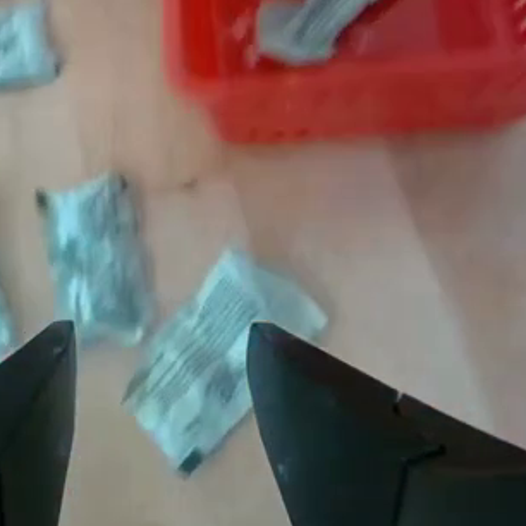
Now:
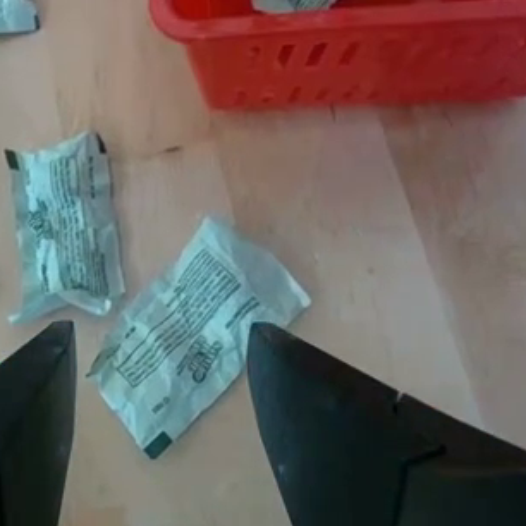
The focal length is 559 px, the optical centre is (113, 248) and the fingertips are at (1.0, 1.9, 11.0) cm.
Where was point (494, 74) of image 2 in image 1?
[488, 106]
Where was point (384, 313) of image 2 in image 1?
[395, 329]
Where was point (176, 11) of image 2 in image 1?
[189, 71]
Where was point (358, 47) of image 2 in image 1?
[360, 92]
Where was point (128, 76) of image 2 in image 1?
[145, 114]
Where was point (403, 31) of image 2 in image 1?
[397, 80]
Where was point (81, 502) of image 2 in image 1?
[123, 519]
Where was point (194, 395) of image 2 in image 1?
[223, 414]
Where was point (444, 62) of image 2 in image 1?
[439, 99]
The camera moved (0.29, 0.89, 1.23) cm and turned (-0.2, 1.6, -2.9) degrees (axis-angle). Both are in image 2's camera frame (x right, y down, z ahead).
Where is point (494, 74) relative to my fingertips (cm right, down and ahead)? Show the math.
In image 1: (488, 106)
Lens distortion: small
With the camera's turn undone = (488, 106) rotated by (0.2, -1.6, 2.9) degrees = (473, 125)
Disparity in y = 125 - 74 = 51 px
Pixels from centre = 125 - 248 = -123 px
Depth = (focal length * move down - pixels from centre * move ahead) / disparity = (559 * 0.89 - (-123) * 1.23) / 51 = (497.51 - (-151.29)) / 51 = 648.8 / 51 = 12.7 cm
Right of the camera ~ 8.8 cm
Down from the camera ~ -4.0 cm
From the fingertips = (right, down, depth) - fingertips = (8.8, -4.0, 12.7) - (1.0, 1.9, 11.0) = (7.8, -5.9, 1.7) cm
Between the fingers? no
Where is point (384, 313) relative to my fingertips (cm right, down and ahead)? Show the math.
In image 1: (395, 329)
Lens distortion: small
With the camera's turn undone = (395, 329) rotated by (0.2, -1.6, 2.9) degrees = (371, 340)
Disparity in y = 340 - 313 = 27 px
Pixels from centre = 340 - 248 = 92 px
Depth = (focal length * move down - pixels from centre * move ahead) / disparity = (559 * 0.89 - 92 * 1.23) / 27 = (497.51 - 113.16) / 27 = 384.35 / 27 = 14.2 cm
Right of the camera = (x - centre x) * depth / focal length = (384 - 113) * 14.2 / 559 = 6.9 cm
Down from the camera = (y - centre y) * depth / focal length = (313 - 248) * 14.2 / 559 = 1.7 cm
From the fingertips = (right, down, depth) - fingertips = (6.9, 1.7, 14.2) - (1.0, 1.9, 11.0) = (5.9, -0.2, 3.2) cm
Between the fingers? no
